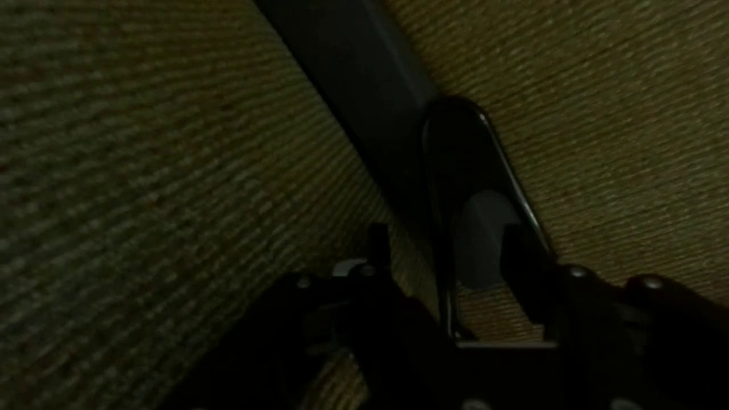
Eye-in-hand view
**Question:** I'd like the distance from the camera to the surface at [242, 274]. (in centimetres) Roughly is fine. Number only.
**Answer:** 12

**Question:** Estimate the camera's range to the surface at [71, 202]. (in centimetres) Roughly is fine. Number only.
**Answer:** 9

**Question:** What is the depth value of the surface at [78, 25]? (in centimetres) Roughly is fine. Number only.
**Answer:** 10

**Question:** Is the surface at [209, 170] or the surface at [158, 315] the nearer one?
**Answer:** surface at [158, 315]

